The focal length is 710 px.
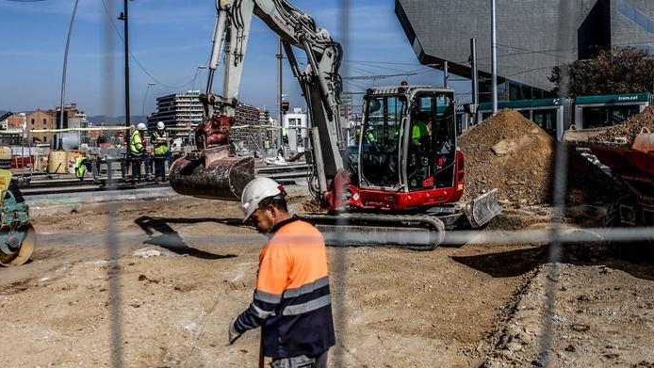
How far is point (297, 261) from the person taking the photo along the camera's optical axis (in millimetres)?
3647

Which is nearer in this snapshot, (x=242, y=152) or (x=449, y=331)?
(x=449, y=331)

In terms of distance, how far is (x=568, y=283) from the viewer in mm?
7616

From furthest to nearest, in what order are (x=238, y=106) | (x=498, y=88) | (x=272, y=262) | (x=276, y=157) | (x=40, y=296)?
(x=276, y=157) > (x=498, y=88) > (x=238, y=106) > (x=40, y=296) > (x=272, y=262)

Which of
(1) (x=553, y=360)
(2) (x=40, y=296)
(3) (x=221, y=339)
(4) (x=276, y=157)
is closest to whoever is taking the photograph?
(1) (x=553, y=360)

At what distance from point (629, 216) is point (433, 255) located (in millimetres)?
2765

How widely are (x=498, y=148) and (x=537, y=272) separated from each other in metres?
10.3

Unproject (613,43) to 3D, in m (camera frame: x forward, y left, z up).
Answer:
(5.08, -2.11, 1.03)

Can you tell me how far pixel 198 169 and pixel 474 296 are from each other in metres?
4.29

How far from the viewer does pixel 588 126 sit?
908 inches

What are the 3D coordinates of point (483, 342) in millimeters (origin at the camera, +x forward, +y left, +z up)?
(6024, -1333, -1340)

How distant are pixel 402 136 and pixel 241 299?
13.0 ft

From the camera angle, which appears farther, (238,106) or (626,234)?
(238,106)

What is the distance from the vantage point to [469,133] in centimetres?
1954

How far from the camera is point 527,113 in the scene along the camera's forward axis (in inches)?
895

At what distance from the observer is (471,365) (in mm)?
5488

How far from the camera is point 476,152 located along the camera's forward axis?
18455 mm

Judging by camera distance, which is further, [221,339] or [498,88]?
[498,88]

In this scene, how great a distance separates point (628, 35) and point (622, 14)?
6911mm

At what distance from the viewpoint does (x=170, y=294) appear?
7.72 m

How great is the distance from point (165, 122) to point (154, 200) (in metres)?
2.85

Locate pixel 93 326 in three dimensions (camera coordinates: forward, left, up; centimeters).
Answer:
(660, 211, -129)

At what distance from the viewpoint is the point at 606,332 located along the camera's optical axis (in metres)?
5.84
